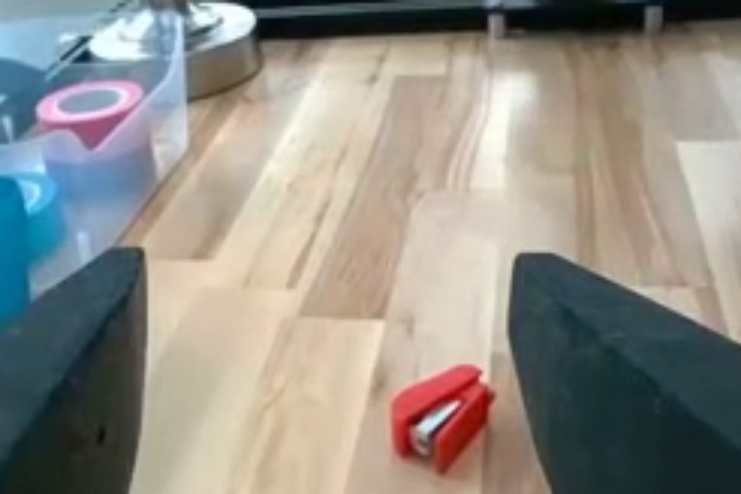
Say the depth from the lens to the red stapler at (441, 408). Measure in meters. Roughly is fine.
about 0.35 m

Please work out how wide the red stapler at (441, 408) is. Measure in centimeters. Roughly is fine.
about 3 cm

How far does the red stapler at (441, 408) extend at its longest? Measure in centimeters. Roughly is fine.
about 4 cm

